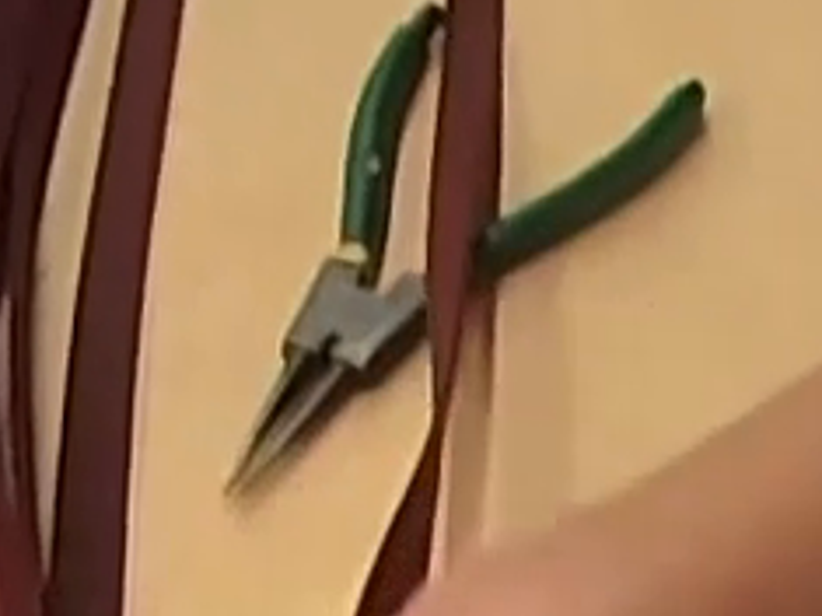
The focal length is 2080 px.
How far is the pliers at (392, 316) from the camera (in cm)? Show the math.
Edges: (227, 482), (707, 122)
Actual size across the line of sight ~ 15.1 cm
Size in the image = sqrt((707 - 227)**2 + (482 - 122)**2) = 600 px
Distance from the camera = focal length * actual size / size in the image = 2080 * 15.1 / 600 = 52.3 cm
